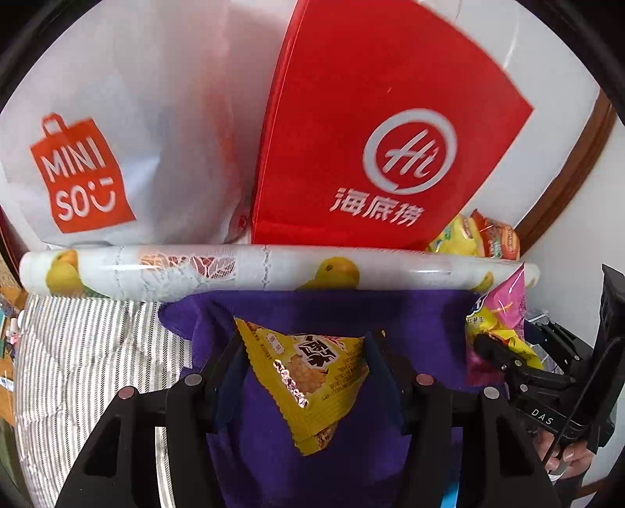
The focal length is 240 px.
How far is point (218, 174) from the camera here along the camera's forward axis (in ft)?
0.569

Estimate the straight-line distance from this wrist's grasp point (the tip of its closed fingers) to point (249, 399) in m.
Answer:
0.090

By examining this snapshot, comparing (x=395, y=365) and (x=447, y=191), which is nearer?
(x=395, y=365)

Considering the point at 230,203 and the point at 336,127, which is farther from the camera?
the point at 230,203

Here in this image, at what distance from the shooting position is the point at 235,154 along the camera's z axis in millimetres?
190

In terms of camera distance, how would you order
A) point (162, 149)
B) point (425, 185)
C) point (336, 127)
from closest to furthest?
point (162, 149)
point (336, 127)
point (425, 185)

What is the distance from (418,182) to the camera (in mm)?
189

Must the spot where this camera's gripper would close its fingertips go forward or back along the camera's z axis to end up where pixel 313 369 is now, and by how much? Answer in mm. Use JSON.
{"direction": "back", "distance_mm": 32}

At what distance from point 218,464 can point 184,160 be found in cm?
20.3

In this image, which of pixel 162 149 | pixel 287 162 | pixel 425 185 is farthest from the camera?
pixel 425 185

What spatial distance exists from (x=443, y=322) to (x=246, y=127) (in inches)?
12.60

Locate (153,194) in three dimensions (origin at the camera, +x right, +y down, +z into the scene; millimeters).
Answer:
(-105, -52, 132)

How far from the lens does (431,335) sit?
249mm

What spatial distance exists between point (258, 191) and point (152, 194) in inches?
3.44

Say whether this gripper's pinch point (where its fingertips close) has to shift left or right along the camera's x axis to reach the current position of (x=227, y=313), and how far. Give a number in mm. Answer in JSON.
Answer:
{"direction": "left", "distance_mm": 64}

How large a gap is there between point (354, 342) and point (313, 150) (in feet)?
0.433

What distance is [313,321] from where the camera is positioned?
0.211m

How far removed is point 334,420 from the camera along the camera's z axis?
0.087 metres

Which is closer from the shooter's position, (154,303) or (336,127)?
(336,127)

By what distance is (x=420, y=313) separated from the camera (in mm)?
250

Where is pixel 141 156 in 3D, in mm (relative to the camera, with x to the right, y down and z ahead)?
(-100, -69, 106)

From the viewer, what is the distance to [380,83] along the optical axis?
114 mm

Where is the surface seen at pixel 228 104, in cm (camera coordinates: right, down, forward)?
(-6.5, -13.5, 15.1)

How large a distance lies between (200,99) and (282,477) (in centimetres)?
27.7

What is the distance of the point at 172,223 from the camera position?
6.39 inches

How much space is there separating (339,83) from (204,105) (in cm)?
8.8

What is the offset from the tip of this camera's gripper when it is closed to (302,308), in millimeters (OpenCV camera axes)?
(-6, -3, 73)
